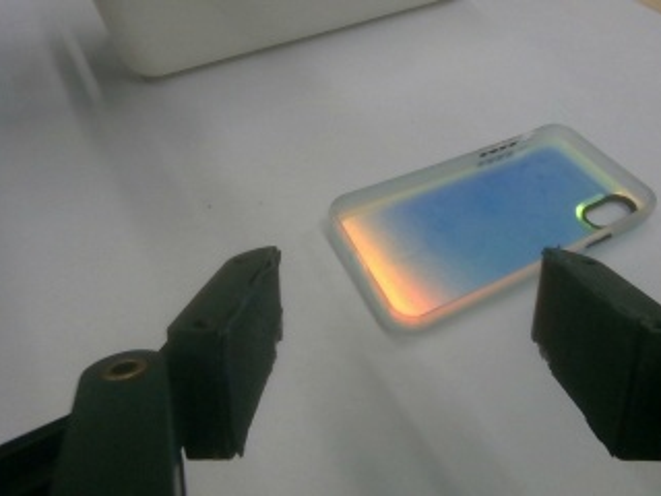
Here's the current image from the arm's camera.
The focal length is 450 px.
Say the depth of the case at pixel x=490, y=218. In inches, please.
The case at pixel x=490, y=218 sits about 8.3 inches away.
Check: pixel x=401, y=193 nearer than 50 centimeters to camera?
Yes
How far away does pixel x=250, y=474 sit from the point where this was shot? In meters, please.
I'd estimate 0.150 meters.
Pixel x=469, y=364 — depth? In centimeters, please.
16.8 centimeters.
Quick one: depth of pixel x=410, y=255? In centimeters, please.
I'd say 20.0 centimeters.
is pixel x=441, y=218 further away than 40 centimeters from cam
No
